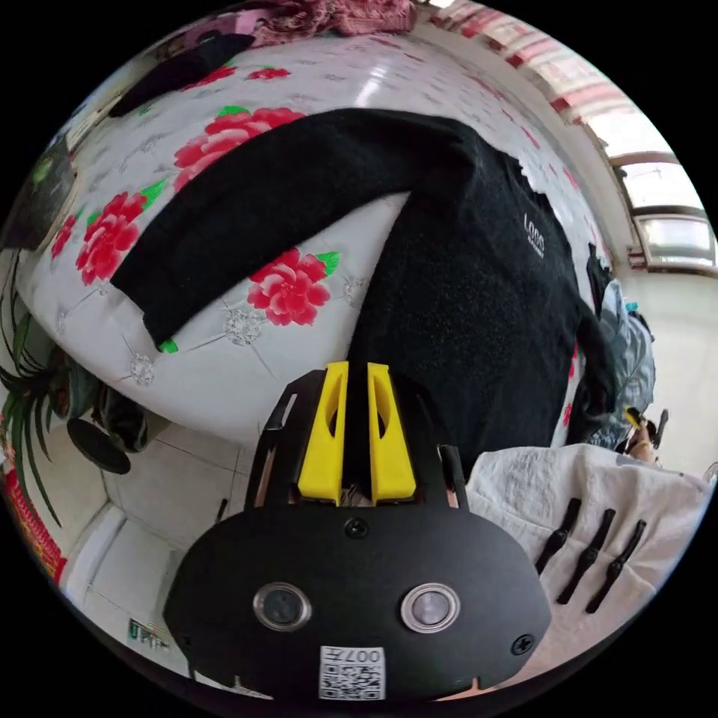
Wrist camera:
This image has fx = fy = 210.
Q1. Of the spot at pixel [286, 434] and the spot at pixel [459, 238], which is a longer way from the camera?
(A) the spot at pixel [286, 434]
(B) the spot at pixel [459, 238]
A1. B

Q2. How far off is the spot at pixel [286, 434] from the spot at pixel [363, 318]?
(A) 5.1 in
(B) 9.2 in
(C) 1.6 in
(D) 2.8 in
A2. A

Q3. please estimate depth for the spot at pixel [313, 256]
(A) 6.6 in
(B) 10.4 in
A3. A

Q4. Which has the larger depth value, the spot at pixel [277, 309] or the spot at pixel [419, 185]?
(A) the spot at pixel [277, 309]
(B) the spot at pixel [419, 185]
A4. B

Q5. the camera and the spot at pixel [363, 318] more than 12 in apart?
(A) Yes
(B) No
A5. B

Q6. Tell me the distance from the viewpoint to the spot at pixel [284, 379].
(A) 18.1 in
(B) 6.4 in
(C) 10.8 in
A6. B

